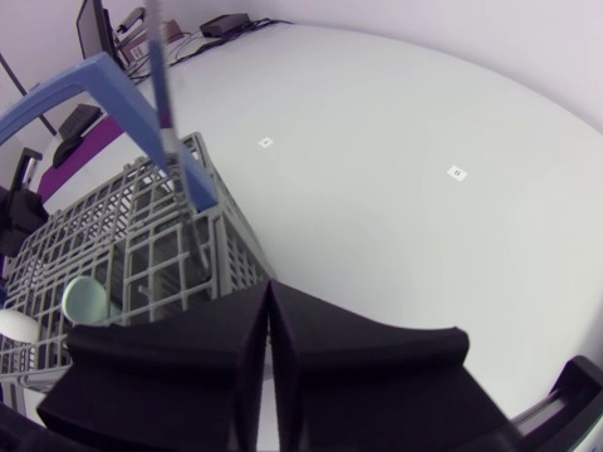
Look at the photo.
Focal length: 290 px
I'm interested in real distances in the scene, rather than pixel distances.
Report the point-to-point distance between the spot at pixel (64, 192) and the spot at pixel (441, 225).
700 mm
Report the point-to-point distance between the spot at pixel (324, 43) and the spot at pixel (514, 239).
545 mm
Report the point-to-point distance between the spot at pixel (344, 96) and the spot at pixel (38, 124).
2903 mm
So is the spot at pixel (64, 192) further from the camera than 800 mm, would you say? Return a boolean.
false
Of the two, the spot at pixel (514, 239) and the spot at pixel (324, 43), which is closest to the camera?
the spot at pixel (514, 239)
